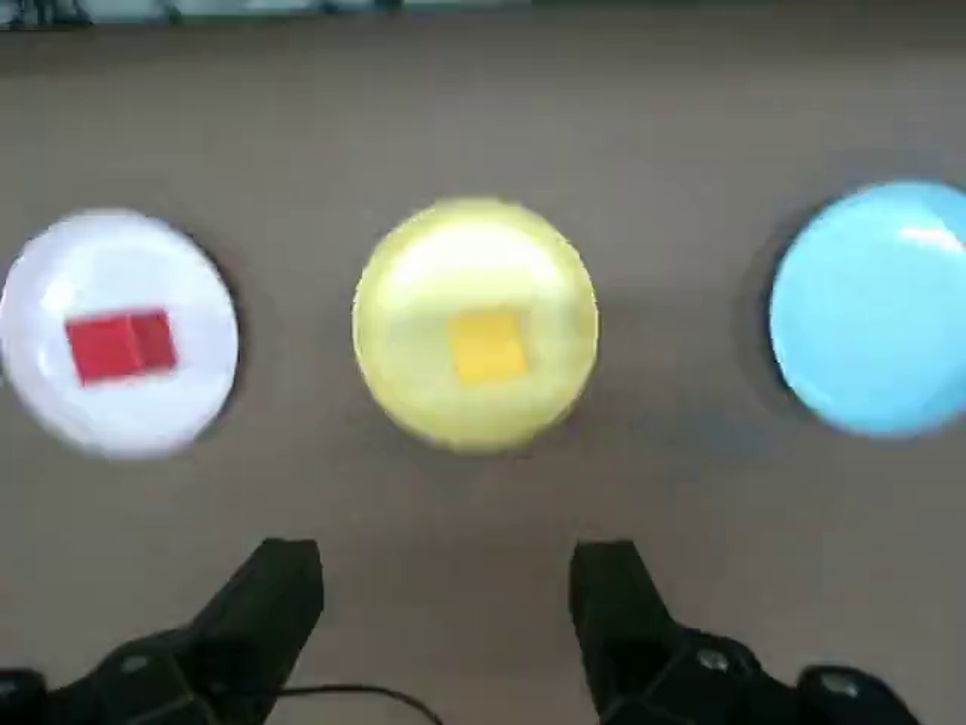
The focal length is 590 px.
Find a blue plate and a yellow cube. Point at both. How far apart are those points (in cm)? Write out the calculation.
Blue plate: at (867, 313), depth ≈ 44.3 cm
Yellow cube: at (485, 339), depth ≈ 42.3 cm
Gap in the image plane ≈ 29.3 cm
Depth gap = 44.3 - 42.3 = 2.0 cm
Straight-line distance = √(gap in the image plane² + depth gap²) = √(29.3² + 2.0²) = 29.4 cm
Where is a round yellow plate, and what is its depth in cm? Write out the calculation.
Pixel: (474, 310)
Edge pixels: (475, 200), (475, 450)
Size in pixels = 450 - 200 = 250 px
Actual size ≈ 19.3 cm
Distance = focal length × actual size / size in pixels = 590 × 19.3 / 250 = 45.5 cm
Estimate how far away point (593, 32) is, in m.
0.42
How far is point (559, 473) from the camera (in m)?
0.47
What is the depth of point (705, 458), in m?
0.47
